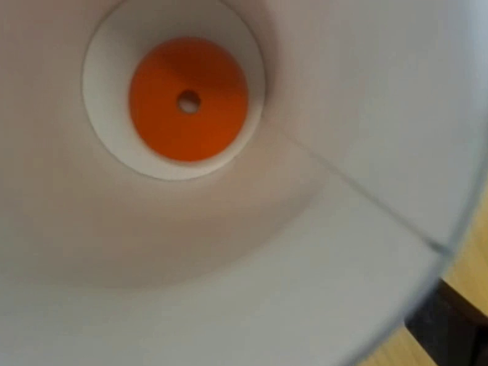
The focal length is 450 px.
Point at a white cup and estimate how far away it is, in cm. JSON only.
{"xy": [115, 321], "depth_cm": 8.3}
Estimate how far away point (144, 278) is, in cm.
9.6
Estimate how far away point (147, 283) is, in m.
0.09
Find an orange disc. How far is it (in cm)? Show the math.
Location: (189, 132)
Edge pixels: (188, 37), (188, 162)
Span in pixels = 162 − 37 = 125 px
Real span ≈ 3.8 cm
Distance from the camera = focal length × real span / span in pixels = 450 × 3.8 / 125 = 13.7 cm
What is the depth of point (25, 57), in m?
0.11
